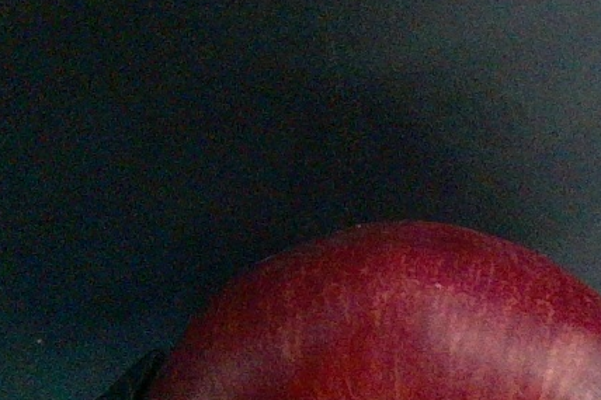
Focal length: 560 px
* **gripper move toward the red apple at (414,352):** Right: 0.0cm, up: 2.8cm and back: 2.7cm.
